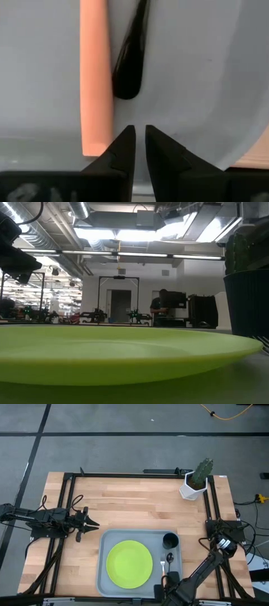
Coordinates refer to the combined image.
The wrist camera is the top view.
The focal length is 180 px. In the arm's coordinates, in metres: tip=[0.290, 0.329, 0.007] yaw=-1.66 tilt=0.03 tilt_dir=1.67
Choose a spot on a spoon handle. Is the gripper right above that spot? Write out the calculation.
Spoon handle: pixel (129, 67)
Spot straight below the gripper: (141, 126)
Error right in the picture ≈ -0.008 m
Error up in the picture ≈ 0.036 m
Picture right, in the arm's axes = (cos(yaw), sin(yaw)) = (cos(-1.66), sin(-1.66)) = (-0.089, -0.996)
Picture up, in the arm's axes = (-sin(yaw), cos(yaw)) = (0.996, -0.089)
Move = error right × picture right + error up × picture up = -0.008 × (-0.089, -0.996) + 0.036 × (0.996, -0.089) = (0.037, 0.005) m
Target = tip + move = (0.290, 0.329) + (0.037, 0.005) = (0.327, 0.334) m
Length of the move = √(0.037² + 0.005²) = 0.037 m
Lined up (within 0.02 m)? 0.037 ≥ 0.02, so no
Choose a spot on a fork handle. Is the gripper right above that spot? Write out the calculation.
Fork handle: pixel (96, 79)
Spot straight below the gripper: (141, 126)
Error right in the picture ≈ -0.025 m
Error up in the picture ≈ 0.032 m
Picture right, in the arm's axes = (cos(yaw), sin(yaw)) = (cos(-1.66), sin(-1.66)) = (-0.089, -0.996)
Picture up, in the arm's axes = (-sin(yaw), cos(yaw)) = (0.996, -0.089)
Move = error right × picture right + error up × picture up = -0.025 × (-0.089, -0.996) + 0.032 × (0.996, -0.089) = (0.034, 0.022) m
Target = tip + move = (0.290, 0.329) + (0.034, 0.022) = (0.324, 0.351) m
Length of the move = √(0.034² + 0.022²) = 0.040 m
Lined up (within 0.02 m)? 0.040 ≥ 0.02, so no
